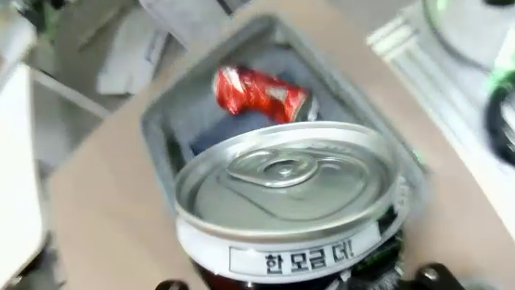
Q1. I want to know how far the red can is from the camera.
A: 188.0 cm B: 39.8 cm C: 18.3 cm D: 86.5 cm
A1. B: 39.8 cm

Q2. width of the red can?
A: 9.2 cm B: 4.6 cm
A2. B: 4.6 cm

Q3. Please, the length of the red can?
A: 6.0 cm B: 13.0 cm
A3. B: 13.0 cm

